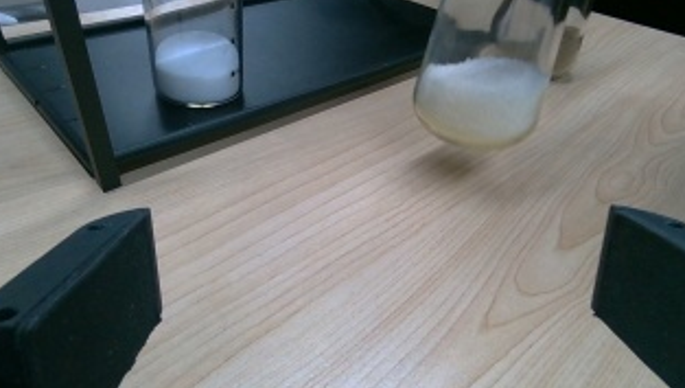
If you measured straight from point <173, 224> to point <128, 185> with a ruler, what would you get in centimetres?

4.4 centimeters

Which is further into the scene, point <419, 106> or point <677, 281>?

Point <419, 106>

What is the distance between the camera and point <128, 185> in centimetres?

24.8 centimeters

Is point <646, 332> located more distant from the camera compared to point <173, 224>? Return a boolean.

False

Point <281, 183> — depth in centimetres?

26.5 centimeters

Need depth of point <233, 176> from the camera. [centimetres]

26.6 centimeters

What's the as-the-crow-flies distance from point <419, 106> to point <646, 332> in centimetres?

19.2 centimeters

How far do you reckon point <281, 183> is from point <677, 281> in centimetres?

20.8 centimeters

